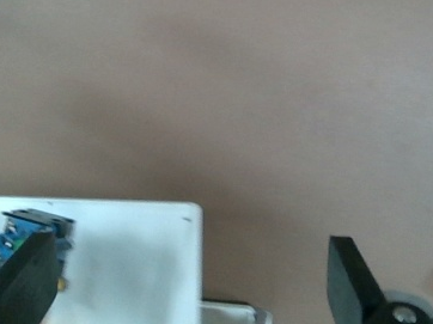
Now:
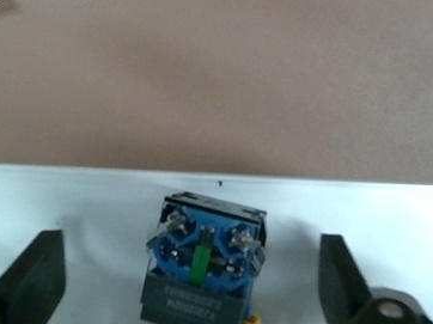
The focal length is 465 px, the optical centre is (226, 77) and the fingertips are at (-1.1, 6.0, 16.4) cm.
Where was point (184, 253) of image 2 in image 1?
[13, 243]
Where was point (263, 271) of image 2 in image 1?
[72, 256]
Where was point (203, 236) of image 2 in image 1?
[22, 234]
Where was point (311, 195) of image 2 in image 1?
[103, 211]
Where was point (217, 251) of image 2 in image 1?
[29, 242]
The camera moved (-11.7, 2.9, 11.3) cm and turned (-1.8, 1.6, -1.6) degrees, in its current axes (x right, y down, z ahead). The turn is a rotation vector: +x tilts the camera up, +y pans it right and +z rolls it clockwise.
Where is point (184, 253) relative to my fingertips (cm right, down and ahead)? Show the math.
Same point in image 1: (13, 243)
Lens distortion: small
Without the rotation = (13, 243) rotated by (1.8, -1.6, 1.6) degrees = (-5, 223)
Disparity in x = -5 − 184 = -189 px
Pixels from centre = -5 − 226 = -231 px
Depth = (focal length × move right − pixels from centre × move ahead) ÷ disparity = (465 × (-11.7) − (-231) × 11.3) ÷ (-189) = (-5440.5 − (-2610.3)) ÷ (-189) = -2830.2 ÷ (-189) = 15.0 cm
Right of the camera = (x − centre x) × depth ÷ focal length = (184 − 226) × 15.0 ÷ 465 = -1.4 cm
Down from the camera = (y − centre y) × depth ÷ focal length = (253 − 77) × 15.0 ÷ 465 = 5.7 cm
Offset = (right, down, depth) − fingertips = (-1.4, 5.7, 15.0) − (-1.1, 6.0, 16.4) = (-0.3, -0.3, -1.4) cm
Would closing now pinch that exact spot? yes
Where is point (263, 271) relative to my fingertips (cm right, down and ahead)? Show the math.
Same point in image 1: (72, 256)
Lens distortion: small
Without the rotation = (72, 256) rotated by (1.8, -1.6, 1.6) degrees = (55, 237)
Disparity in x = 55 − 263 = -208 px
Pixels from centre = 55 − 226 = -171 px
Depth = (focal length × move right − pixels from centre × move ahead) ÷ disparity = (465 × (-11.7) − (-171) × 11.3) ÷ (-208) = (-5440.5 − (-1932.3)) ÷ (-208) = -3508.2 ÷ (-208) = 16.9 cm
Right of the camera = (x − centre x) × depth ÷ focal length = (263 − 226) × 16.9 ÷ 465 = 1.3 cm
Down from the camera = (y − centre y) × depth ÷ focal length = (271 − 77) × 16.9 ÷ 465 = 7.1 cm
Offset = (right, down, depth) − fingertips = (1.3, 7.1, 16.9) − (-1.1, 6.0, 16.4) = (2.4, 1.1, 0.5) cm
Would closing now pinch that exact spot? maybe
